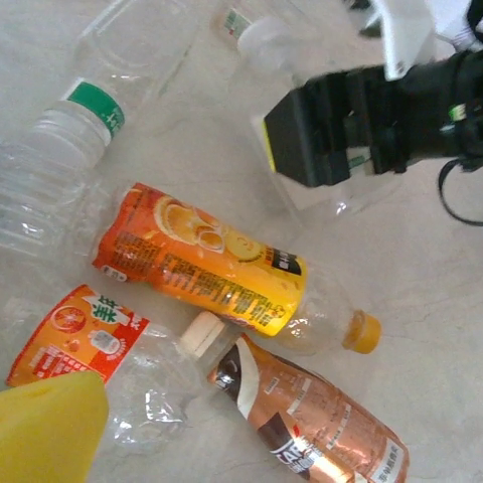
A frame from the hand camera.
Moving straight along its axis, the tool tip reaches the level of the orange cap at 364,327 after 167 millimetres.
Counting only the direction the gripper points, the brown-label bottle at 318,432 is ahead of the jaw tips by 94 millimetres.
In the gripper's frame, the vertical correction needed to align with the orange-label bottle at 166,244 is 27 millimetres down.
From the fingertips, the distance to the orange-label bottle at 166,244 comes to 157 millimetres.
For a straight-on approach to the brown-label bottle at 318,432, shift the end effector 10 millimetres to the right and 133 millimetres down.
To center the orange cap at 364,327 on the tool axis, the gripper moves 47 millimetres to the right and 112 millimetres down.
